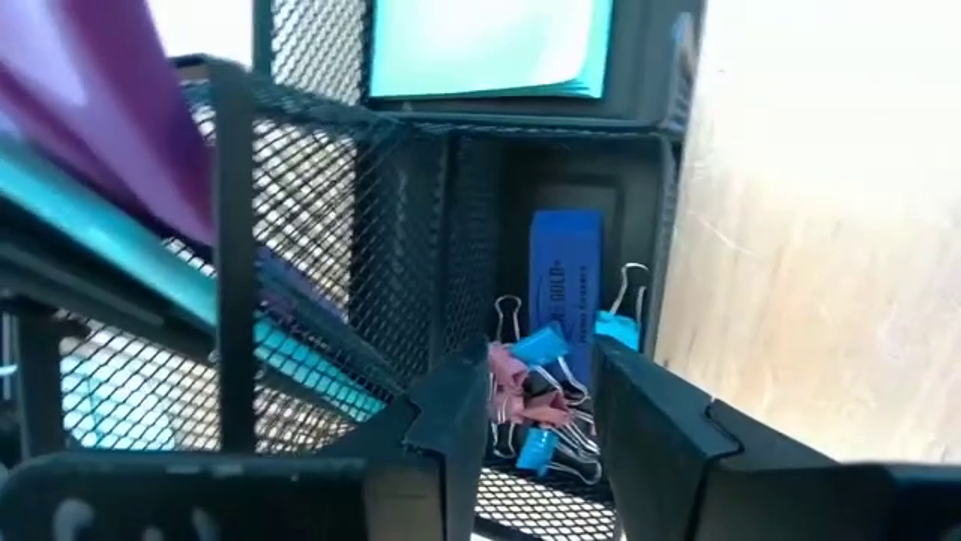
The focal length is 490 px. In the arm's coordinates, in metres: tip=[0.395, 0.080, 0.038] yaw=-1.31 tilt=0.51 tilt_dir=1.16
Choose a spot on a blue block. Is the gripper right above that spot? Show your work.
Blue block: pixel (566, 278)
Spot straight below the gripper: (574, 332)
Error right in the image ~ -0.002 m
Error up in the image ~ 0.016 m
Image right, in the arm's axes = (cos(yaw), sin(yaw)) = (cos(-1.31), sin(-1.31)) = (0.258, -0.966)
Image up, in the arm's axes = (-sin(yaw), cos(yaw)) = (0.966, 0.258)
Move = error right * image right + error up * image up = -0.002 * (0.258, -0.966) + 0.016 * (0.966, 0.258) = (0.015, 0.006) m
Goal = tip + move = (0.395, 0.080) + (0.015, 0.006) = (0.410, 0.086) m
Length of the move = sqrt(0.015**2 + 0.006**2) = 0.016 m
Lined up (within 0.02 m)? 0.016 < 0.02, so yes
